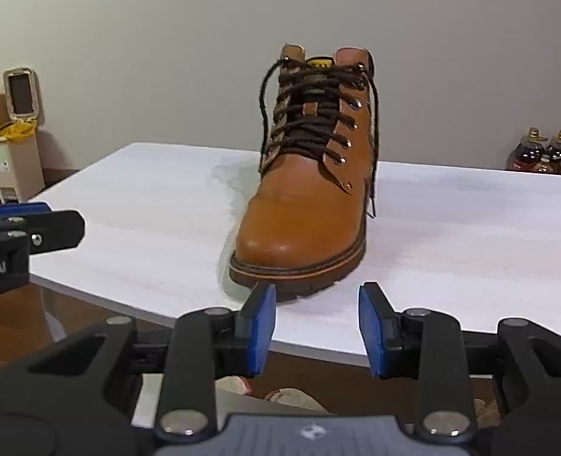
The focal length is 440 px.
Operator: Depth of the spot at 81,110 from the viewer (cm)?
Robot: 214.4 cm
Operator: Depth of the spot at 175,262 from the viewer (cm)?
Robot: 42.0 cm
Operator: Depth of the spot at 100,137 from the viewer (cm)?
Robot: 220.6 cm
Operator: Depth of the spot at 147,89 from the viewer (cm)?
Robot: 205.0 cm
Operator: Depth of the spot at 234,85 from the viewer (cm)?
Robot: 199.4 cm
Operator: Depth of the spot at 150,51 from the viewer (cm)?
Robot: 195.8 cm
